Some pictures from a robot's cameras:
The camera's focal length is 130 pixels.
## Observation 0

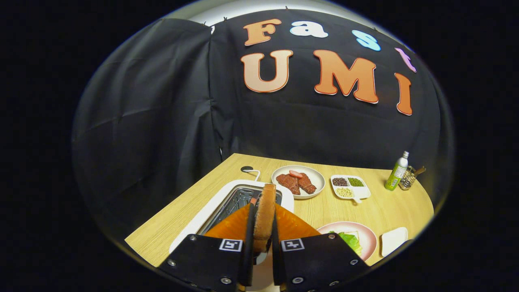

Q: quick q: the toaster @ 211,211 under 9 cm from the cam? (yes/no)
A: No.
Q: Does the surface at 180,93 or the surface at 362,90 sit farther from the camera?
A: The surface at 180,93.
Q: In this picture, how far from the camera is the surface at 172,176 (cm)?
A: 65.3 cm.
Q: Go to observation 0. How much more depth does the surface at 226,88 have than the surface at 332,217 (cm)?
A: 46.9 cm.
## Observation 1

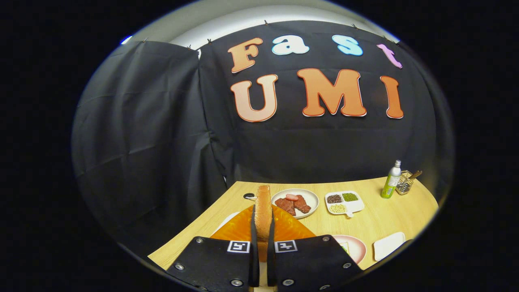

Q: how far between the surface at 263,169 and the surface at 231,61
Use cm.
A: 94.3 cm.
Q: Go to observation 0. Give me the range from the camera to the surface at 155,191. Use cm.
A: 54.2 cm.
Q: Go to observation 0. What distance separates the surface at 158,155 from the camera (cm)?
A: 55.8 cm.
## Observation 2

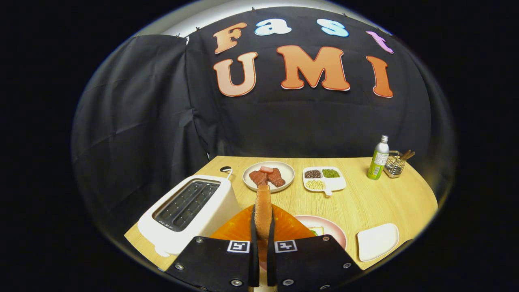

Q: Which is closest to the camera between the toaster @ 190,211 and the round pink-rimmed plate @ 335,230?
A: The toaster.
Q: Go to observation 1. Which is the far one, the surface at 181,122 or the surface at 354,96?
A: The surface at 181,122.
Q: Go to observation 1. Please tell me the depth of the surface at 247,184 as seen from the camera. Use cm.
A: 75.4 cm.
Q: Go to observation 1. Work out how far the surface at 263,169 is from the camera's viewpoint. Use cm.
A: 89.9 cm.
